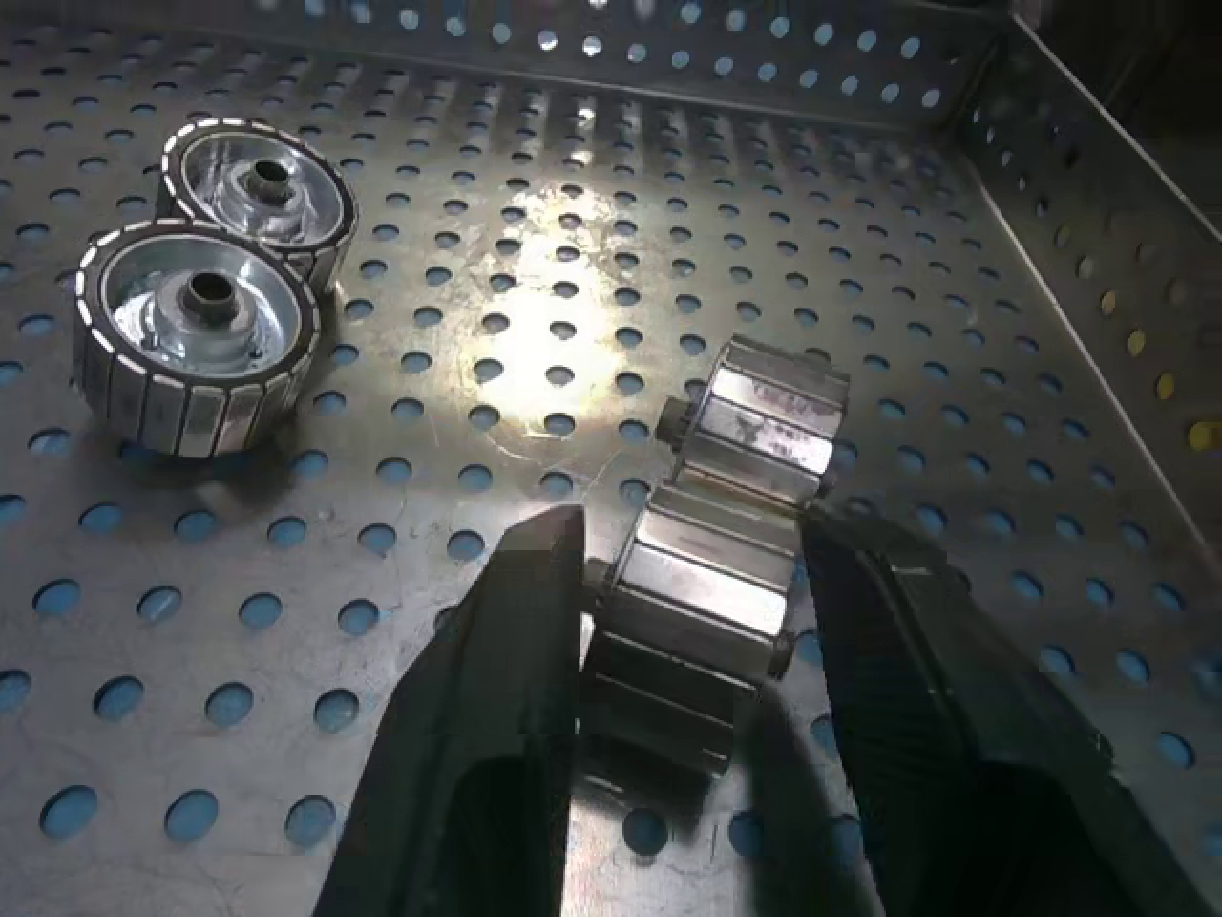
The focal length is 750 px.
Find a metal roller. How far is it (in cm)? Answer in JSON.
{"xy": [197, 325], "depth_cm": 11.9}
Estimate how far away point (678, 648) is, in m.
0.10
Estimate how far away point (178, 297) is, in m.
0.12
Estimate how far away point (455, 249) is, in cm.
18.3
